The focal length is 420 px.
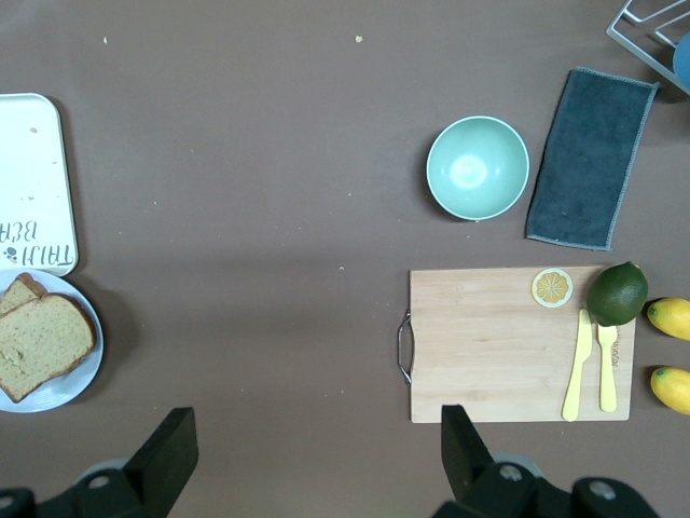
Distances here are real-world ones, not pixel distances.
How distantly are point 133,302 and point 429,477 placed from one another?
537mm

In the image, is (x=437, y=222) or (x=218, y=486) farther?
(x=218, y=486)

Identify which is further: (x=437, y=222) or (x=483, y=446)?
(x=437, y=222)

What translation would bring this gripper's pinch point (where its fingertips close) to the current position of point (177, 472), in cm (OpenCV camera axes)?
(-4.4, 0.8, -3.1)

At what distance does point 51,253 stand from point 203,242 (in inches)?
9.24

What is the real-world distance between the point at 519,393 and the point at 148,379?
572 mm

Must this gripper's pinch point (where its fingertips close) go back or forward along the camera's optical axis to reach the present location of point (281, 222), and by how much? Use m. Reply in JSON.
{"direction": "forward", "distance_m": 0.446}

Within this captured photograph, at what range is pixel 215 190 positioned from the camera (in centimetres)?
60.6

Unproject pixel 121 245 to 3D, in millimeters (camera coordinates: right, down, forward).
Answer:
(-340, -23, 623)

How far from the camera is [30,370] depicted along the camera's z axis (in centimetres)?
57.9

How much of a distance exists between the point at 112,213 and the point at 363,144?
385 millimetres

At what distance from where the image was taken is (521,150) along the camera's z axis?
1.777 ft

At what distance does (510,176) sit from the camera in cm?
56.1

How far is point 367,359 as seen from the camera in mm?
634

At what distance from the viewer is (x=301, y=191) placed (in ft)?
1.98

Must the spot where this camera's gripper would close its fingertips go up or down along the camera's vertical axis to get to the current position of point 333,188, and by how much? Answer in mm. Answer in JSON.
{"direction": "up", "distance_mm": 164}

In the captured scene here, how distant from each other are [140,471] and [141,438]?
66.0 centimetres

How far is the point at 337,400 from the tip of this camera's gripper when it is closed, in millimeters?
506

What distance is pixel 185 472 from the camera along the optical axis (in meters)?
0.14

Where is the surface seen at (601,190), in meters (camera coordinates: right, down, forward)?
(0.358, -0.099, 0.585)

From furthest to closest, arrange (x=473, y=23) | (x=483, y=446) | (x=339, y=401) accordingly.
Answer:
(x=339, y=401), (x=473, y=23), (x=483, y=446)

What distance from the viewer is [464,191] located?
58.4 cm

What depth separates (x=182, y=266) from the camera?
62.4 centimetres

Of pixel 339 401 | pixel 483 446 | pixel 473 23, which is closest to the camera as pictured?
pixel 483 446

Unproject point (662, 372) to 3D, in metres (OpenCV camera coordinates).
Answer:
(0.455, 0.162, 0.596)

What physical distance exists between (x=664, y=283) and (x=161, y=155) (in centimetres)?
75.7

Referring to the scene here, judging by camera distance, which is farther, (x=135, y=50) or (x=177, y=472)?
(x=135, y=50)
